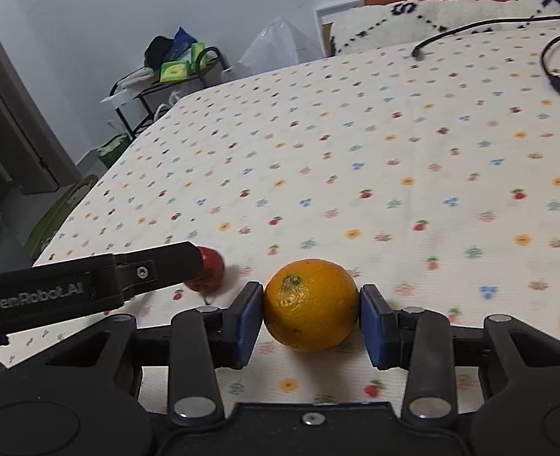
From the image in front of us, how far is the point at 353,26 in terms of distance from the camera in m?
0.673

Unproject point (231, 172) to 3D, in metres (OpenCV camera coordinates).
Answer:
(-0.038, -0.042, 0.307)

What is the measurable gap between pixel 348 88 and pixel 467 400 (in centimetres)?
28.9

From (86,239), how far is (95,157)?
2.565 metres

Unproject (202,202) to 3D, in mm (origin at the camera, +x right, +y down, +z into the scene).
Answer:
(-57, -18, 291)

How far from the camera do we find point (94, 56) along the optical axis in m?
2.001

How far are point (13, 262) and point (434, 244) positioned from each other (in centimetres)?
160.1

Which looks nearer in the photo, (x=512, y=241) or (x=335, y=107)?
(x=512, y=241)

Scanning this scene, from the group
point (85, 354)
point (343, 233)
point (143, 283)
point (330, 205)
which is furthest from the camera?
point (330, 205)

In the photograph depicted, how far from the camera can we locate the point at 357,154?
0.262 m

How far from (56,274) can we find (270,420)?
3.75 inches

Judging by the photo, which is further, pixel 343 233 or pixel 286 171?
pixel 286 171

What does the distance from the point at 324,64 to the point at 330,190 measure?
0.223 meters

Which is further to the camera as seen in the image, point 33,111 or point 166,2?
point 33,111

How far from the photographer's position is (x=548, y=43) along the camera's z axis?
0.260 m

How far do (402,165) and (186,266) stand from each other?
0.142 metres

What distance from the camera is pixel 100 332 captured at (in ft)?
0.283

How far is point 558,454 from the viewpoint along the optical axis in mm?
40

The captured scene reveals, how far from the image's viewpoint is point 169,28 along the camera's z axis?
5.720 feet

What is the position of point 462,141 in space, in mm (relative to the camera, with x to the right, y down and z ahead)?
(114, -53, 229)

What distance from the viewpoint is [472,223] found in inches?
7.17

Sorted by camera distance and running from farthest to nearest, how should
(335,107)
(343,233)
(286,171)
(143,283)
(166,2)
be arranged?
(166,2), (335,107), (286,171), (343,233), (143,283)

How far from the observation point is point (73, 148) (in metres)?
2.496
